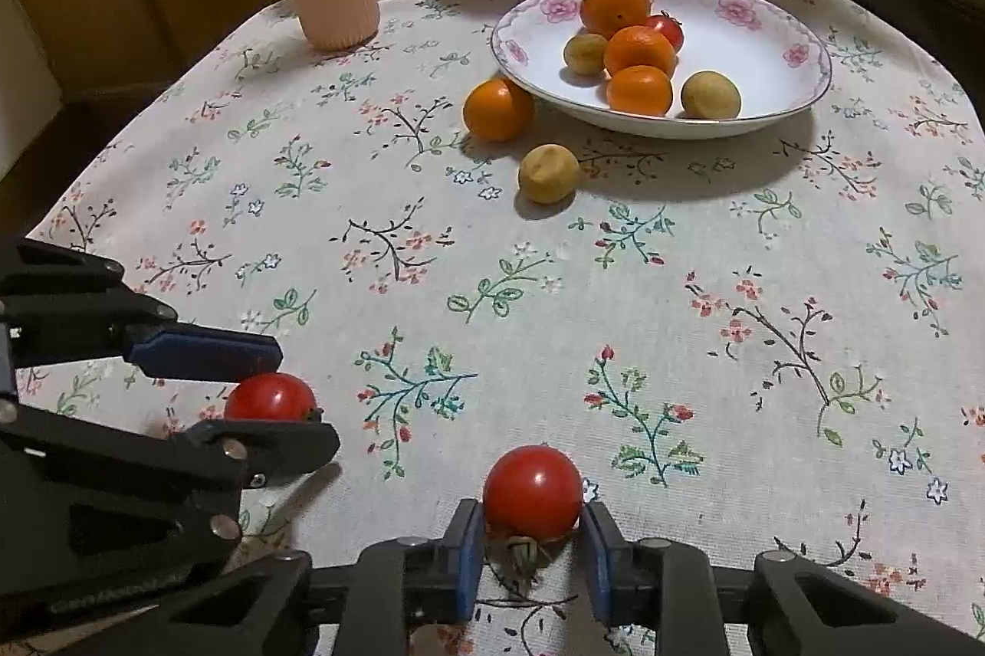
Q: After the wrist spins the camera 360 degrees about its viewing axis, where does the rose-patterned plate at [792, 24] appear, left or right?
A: right
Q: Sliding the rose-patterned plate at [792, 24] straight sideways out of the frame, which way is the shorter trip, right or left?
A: right
